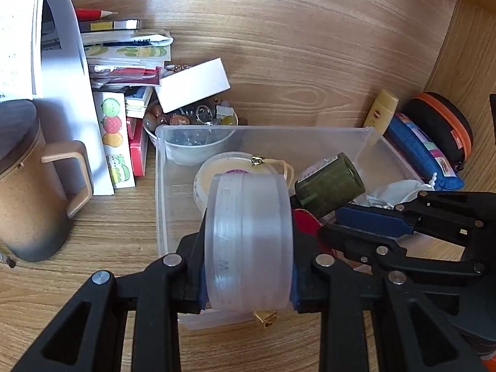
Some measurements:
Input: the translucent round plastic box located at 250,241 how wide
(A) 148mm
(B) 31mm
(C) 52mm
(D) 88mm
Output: (B) 31mm
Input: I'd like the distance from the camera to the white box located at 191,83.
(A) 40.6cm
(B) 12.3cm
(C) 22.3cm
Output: (C) 22.3cm
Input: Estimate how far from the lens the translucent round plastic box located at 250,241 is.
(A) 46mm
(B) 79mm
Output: (B) 79mm
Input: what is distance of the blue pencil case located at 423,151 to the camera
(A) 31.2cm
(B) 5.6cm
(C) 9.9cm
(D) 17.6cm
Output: (A) 31.2cm
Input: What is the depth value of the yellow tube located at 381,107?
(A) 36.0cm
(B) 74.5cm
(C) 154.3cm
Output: (A) 36.0cm
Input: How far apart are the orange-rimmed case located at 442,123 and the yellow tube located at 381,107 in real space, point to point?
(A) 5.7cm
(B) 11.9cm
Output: (B) 11.9cm
